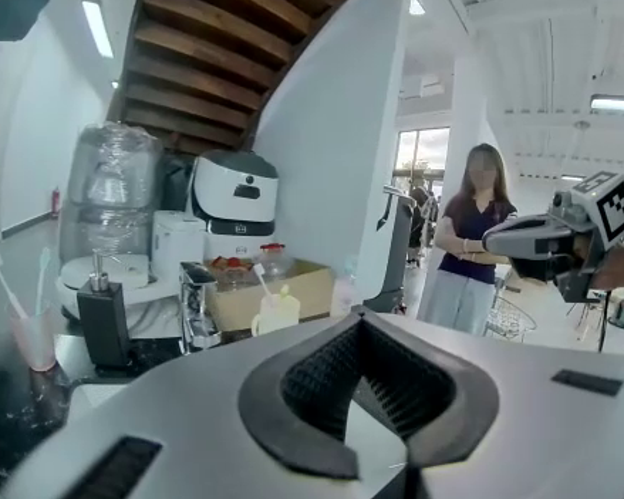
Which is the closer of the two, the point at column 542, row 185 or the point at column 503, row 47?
The point at column 503, row 47.

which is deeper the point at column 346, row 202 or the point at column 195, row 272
The point at column 346, row 202.

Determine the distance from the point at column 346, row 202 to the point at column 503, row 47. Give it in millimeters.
Around 2148 mm.

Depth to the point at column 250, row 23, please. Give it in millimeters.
Around 1051 mm.

